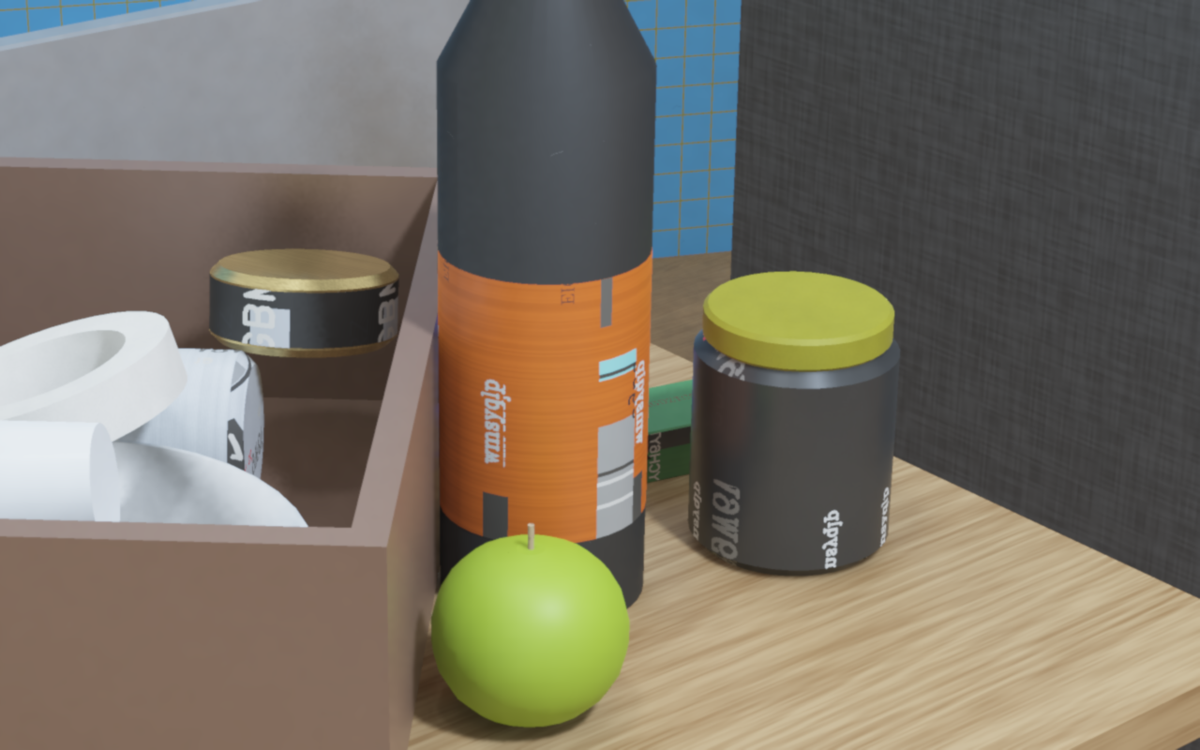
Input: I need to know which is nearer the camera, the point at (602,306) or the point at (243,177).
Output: the point at (602,306)
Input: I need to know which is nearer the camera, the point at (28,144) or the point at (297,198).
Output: the point at (297,198)
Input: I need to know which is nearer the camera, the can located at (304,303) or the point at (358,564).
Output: the point at (358,564)
